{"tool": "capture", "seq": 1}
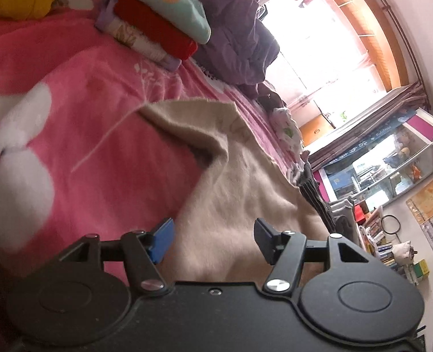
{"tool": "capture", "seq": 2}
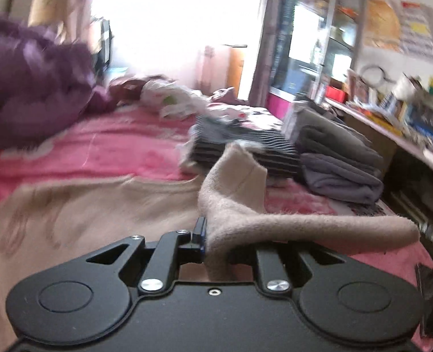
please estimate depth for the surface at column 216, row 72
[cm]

Approximately 298.3 centimetres

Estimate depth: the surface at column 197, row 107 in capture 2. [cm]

Approximately 73.4 centimetres

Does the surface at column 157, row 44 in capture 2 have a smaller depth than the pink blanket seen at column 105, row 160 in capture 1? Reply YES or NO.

NO

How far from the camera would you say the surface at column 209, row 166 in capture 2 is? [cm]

Approximately 36.4 centimetres

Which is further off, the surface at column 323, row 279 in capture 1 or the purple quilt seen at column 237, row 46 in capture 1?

The purple quilt seen at column 237, row 46 in capture 1

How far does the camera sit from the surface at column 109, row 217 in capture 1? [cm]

Approximately 17.3 centimetres

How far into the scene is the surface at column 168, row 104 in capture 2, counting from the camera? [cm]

Approximately 66.6 centimetres

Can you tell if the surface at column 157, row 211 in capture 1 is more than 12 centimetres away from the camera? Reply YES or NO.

YES

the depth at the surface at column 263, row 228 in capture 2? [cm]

Approximately 9.1 centimetres

